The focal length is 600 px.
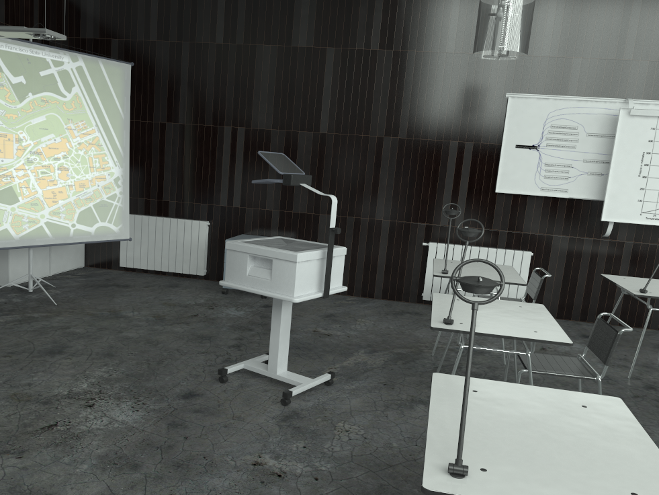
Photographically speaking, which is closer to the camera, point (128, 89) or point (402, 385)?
point (402, 385)

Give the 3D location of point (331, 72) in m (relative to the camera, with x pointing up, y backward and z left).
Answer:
(1.86, -6.34, -0.02)

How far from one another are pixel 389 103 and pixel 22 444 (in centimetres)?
469

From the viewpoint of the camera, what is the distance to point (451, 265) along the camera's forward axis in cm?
509

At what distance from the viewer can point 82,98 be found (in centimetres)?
565

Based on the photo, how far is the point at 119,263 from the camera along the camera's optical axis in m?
7.07

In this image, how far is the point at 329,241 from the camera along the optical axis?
3.50 metres

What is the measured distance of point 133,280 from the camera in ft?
21.6

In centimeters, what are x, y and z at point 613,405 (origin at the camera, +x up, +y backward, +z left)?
(-57, -216, -103)

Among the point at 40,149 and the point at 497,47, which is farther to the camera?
the point at 40,149

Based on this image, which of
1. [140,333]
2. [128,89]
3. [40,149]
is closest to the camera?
[140,333]

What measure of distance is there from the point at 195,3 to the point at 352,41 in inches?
70.7

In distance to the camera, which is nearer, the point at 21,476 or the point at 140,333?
the point at 21,476

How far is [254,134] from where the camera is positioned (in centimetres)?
656

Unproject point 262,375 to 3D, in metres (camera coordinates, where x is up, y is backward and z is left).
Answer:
(-0.86, -4.01, 0.45)

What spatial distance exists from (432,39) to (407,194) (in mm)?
1597

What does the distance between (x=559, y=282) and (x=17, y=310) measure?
5.19m

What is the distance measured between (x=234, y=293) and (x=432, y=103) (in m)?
2.88

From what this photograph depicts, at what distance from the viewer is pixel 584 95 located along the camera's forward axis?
591 centimetres

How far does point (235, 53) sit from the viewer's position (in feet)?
21.3

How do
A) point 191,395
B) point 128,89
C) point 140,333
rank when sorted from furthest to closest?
1. point 128,89
2. point 140,333
3. point 191,395

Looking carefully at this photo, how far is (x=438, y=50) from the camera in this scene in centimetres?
613

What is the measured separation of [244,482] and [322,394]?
3.70ft
